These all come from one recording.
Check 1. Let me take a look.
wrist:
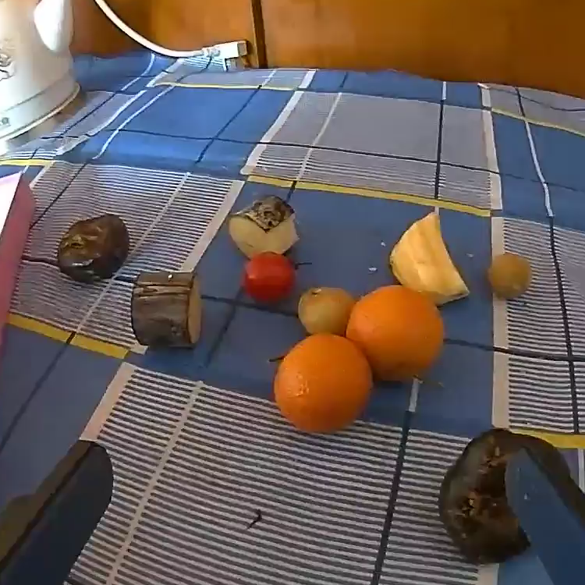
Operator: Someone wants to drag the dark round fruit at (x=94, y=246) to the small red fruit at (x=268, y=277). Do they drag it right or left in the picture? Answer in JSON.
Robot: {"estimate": "right"}
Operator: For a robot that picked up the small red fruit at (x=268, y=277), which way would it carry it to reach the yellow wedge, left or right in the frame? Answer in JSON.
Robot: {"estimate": "right"}
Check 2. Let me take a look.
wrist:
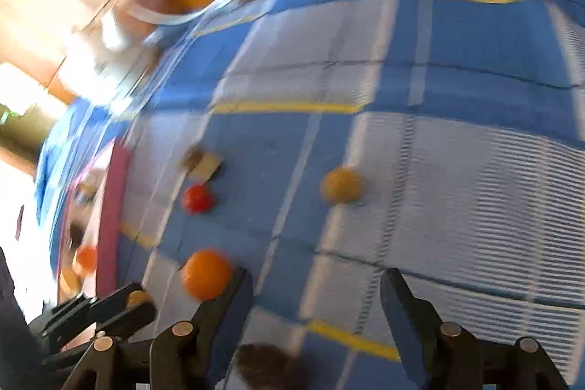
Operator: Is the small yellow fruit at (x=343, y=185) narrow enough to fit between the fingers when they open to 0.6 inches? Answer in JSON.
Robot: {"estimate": false}
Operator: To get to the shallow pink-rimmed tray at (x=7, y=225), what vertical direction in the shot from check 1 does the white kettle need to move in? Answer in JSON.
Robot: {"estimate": "down"}
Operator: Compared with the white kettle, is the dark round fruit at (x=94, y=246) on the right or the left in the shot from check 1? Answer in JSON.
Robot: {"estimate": "right"}
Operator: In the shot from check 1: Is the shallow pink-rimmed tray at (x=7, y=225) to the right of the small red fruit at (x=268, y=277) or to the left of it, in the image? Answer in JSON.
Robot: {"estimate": "left"}
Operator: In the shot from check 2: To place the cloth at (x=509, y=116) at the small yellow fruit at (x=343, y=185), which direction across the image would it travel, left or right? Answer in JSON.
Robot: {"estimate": "left"}
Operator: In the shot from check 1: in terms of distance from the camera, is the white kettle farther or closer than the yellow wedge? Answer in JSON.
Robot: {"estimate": "farther"}
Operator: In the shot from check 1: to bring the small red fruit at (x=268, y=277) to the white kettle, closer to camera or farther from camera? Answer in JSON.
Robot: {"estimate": "farther"}
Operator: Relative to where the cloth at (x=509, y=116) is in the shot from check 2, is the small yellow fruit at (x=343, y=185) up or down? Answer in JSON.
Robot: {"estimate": "down"}
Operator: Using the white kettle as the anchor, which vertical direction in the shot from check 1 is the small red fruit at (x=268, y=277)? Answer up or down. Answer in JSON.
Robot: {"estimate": "down"}
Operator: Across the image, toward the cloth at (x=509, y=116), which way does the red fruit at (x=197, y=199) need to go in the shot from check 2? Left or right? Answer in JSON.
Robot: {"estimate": "right"}
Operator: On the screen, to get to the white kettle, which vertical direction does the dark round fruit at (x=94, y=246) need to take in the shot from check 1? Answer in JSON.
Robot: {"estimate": "up"}
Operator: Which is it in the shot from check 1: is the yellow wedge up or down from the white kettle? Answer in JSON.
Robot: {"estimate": "down"}
